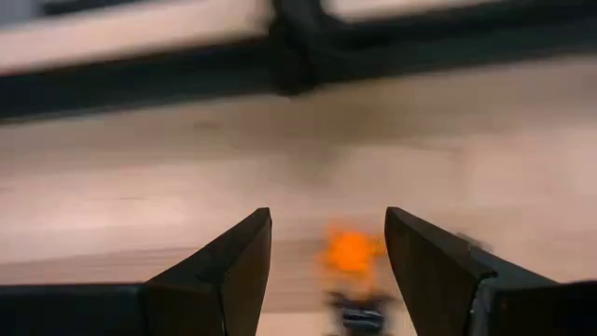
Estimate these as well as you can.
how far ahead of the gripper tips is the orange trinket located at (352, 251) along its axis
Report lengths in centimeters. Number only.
0.7

